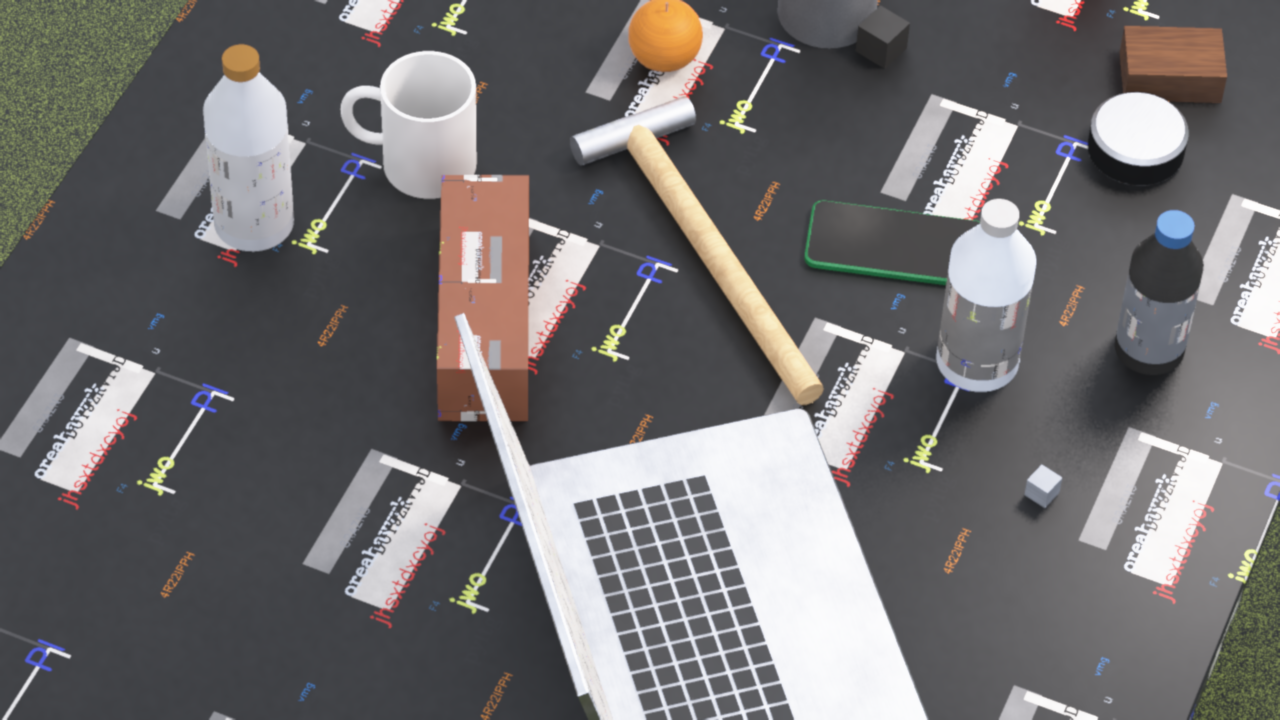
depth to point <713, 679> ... 2.97 meters
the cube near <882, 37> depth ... 3.37 meters
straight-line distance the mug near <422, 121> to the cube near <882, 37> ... 0.44 meters
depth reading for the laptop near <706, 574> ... 3.03 meters
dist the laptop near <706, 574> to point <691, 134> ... 0.48 meters
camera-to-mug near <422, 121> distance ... 3.21 meters
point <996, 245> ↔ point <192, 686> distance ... 0.73 meters
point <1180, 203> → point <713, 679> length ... 0.66 meters
